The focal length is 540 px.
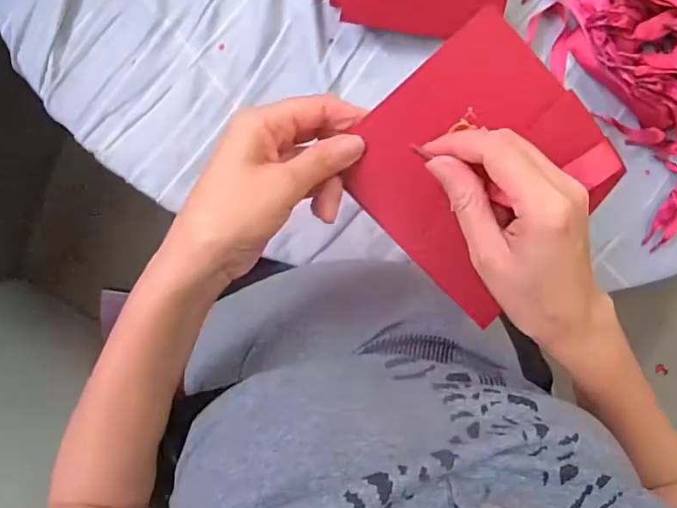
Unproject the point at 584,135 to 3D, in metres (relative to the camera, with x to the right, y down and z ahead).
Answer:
(0.147, -0.070, 0.291)

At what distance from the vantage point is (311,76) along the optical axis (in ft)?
1.457

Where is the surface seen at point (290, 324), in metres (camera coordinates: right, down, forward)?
(-0.033, 0.048, 0.363)

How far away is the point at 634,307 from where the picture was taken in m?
1.368

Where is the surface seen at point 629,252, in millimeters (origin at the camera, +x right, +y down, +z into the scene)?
(278, 2, 459)

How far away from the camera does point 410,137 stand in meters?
0.286

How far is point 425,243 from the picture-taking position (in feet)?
0.979

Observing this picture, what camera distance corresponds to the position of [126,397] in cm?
26.9

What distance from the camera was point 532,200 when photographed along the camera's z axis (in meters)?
0.225

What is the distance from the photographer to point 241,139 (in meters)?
0.259

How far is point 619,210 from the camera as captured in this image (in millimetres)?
463

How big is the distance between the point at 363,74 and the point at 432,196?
0.675 ft

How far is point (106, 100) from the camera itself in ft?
1.514
